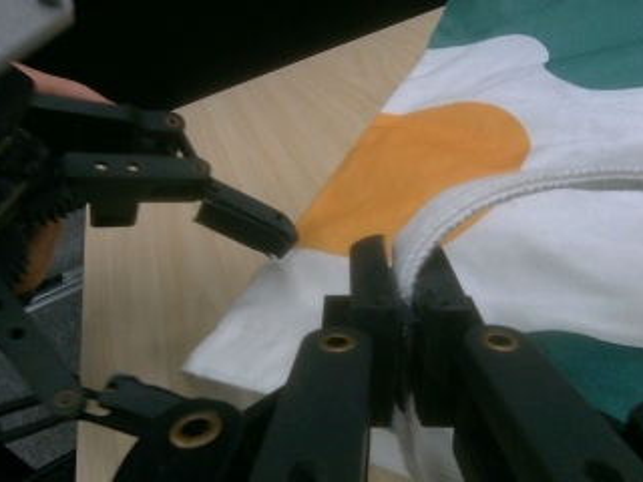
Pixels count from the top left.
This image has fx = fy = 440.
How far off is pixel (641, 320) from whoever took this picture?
About 6.3 inches
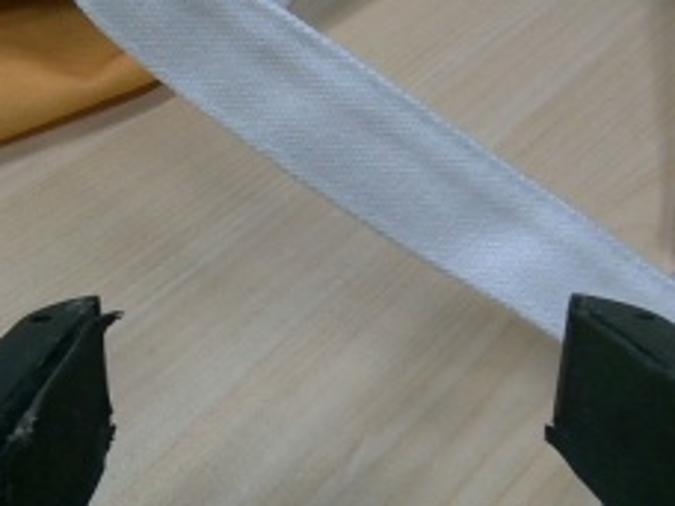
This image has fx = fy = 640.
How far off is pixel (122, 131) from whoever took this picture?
About 7.5 inches
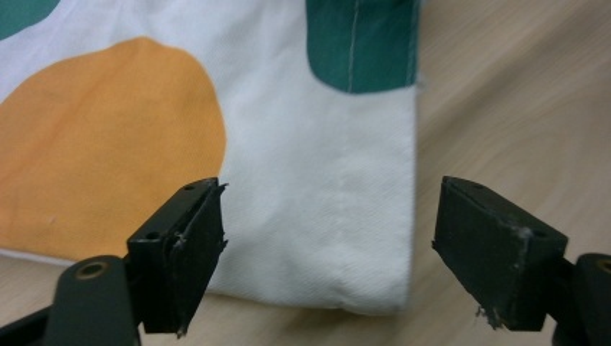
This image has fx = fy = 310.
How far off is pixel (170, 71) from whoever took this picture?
About 7.6 inches
